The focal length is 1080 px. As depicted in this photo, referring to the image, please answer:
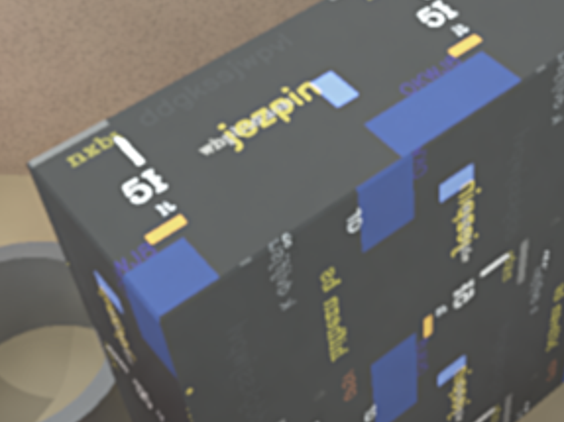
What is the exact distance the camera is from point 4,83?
479 millimetres

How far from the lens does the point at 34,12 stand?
0.445 metres

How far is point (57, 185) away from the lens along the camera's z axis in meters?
0.260

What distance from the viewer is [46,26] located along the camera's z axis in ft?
1.479

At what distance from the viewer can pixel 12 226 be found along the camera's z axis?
507mm

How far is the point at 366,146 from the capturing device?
258 millimetres

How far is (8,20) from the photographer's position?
17.72 inches
